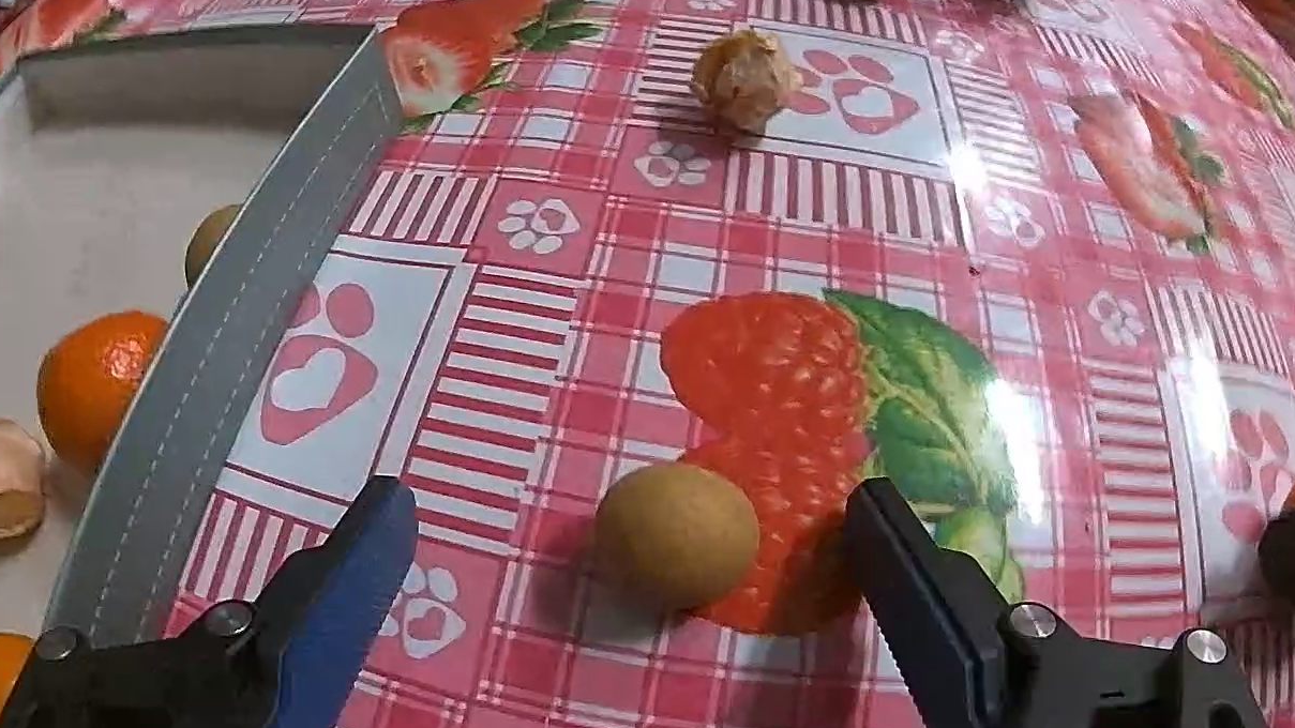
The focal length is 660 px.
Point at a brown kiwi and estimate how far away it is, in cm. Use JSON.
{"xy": [677, 535], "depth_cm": 9.9}
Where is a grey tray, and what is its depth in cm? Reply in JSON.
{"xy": [236, 316], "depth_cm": 12.3}
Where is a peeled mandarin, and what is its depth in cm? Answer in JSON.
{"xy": [741, 80], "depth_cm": 16.2}
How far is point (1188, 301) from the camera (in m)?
0.145
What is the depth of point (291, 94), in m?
0.177
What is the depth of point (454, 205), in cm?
16.8
